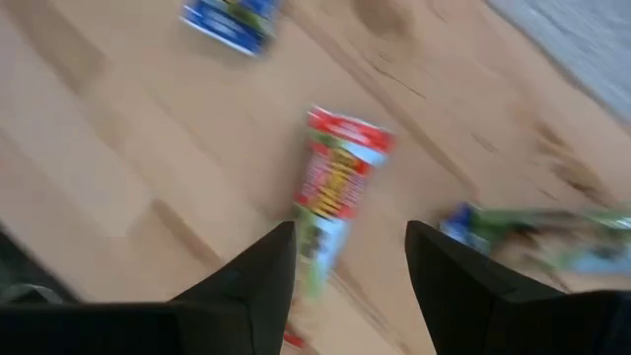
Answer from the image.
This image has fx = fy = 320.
(1) Give me the side offset to the red bar at 329,201, measured from the fingertips. Report lengths in centimeters.
Solution: 0.5 to the left
(2) Range to the red bar at 329,201? Report lengths in centimeters. Digits only.
Solution: 16.0
